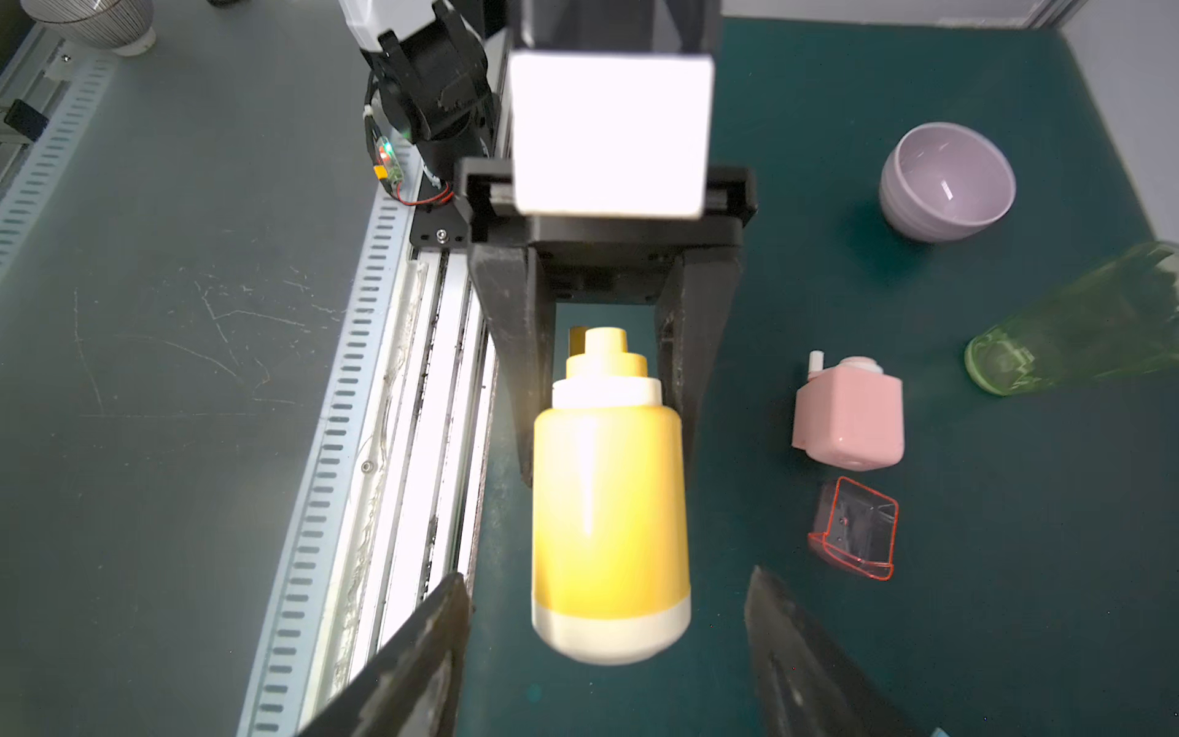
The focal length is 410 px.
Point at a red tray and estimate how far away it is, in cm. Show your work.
Location: (854, 529)
Opposite edges: (846, 570), (869, 488)
Size in pixels = √((869 − 846)² + (570 − 488)²) = 85 px
Real size ≈ 7.1 cm
Depth = focal length × real size ÷ size in pixels = 410 × 7.1 ÷ 85 = 34.2 cm
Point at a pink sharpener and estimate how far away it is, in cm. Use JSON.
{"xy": [848, 414], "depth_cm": 31.7}
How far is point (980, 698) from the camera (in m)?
0.327
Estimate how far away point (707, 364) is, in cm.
14.0
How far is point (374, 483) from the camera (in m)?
0.356
